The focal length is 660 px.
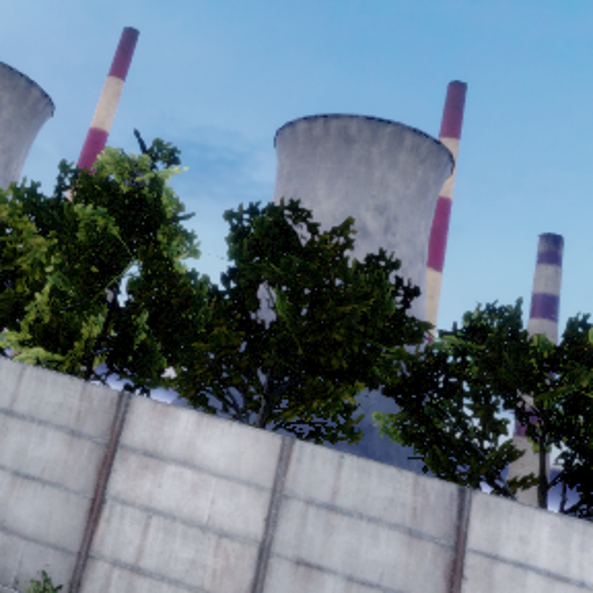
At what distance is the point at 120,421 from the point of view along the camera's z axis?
12140 millimetres

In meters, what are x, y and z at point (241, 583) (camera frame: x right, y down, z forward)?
(-1.08, 4.75, 11.98)

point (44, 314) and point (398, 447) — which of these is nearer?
point (44, 314)

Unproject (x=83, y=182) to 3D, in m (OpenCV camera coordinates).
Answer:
(-5.53, -2.92, 16.05)

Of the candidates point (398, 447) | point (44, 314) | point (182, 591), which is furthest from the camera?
point (398, 447)

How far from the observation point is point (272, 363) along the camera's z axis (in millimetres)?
15962

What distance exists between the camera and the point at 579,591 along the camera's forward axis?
12.3 meters

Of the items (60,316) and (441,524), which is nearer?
(441,524)

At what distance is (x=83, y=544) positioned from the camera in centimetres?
1182

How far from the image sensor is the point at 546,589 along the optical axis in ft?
40.3

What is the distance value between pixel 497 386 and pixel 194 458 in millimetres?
8675

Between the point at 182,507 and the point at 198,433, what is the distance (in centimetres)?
127

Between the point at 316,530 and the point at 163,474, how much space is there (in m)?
2.76

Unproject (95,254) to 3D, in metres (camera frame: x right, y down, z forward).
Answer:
(-4.98, -1.02, 15.54)

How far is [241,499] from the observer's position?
1222cm

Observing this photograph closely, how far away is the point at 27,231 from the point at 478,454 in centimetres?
1278

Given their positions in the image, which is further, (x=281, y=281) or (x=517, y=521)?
(x=281, y=281)

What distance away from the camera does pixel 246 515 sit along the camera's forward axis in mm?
12173

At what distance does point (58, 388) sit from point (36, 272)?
484cm

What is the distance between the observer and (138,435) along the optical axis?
40.3 feet

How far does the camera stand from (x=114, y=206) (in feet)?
55.3

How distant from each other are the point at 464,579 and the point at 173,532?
15.7 ft

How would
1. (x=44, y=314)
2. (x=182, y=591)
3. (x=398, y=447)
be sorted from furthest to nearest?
(x=398, y=447) → (x=44, y=314) → (x=182, y=591)
